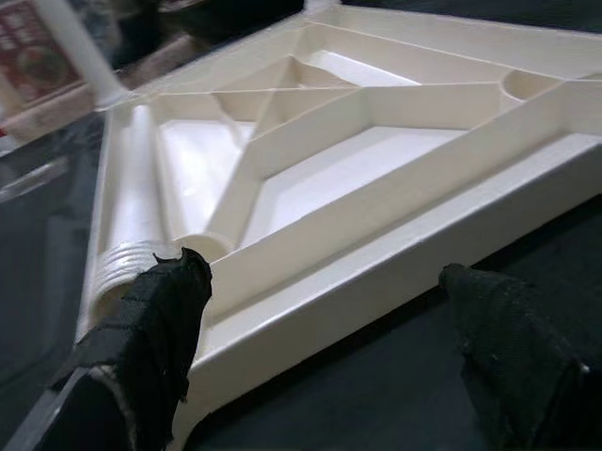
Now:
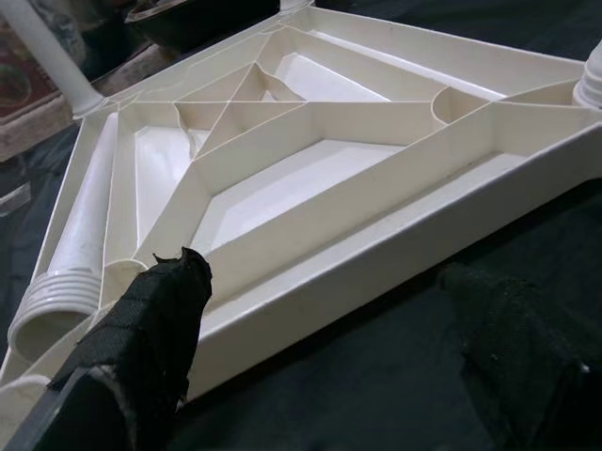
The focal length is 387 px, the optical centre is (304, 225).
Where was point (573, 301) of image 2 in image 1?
out of view
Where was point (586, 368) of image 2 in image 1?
on the gripper
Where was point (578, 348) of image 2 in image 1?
on the gripper
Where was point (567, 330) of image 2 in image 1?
on the gripper
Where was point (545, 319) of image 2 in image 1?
on the gripper
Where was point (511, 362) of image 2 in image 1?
on the gripper
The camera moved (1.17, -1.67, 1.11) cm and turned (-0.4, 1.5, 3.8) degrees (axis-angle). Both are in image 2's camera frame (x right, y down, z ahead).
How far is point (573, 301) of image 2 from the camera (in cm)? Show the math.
Match in image 1: out of view, so can't triangulate
Depth by eye ≈ 14.1 cm
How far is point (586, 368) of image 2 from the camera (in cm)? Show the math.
Match in image 1: it moves with the camera, so can't triangulate
Depth by eye ≈ 6.0 cm
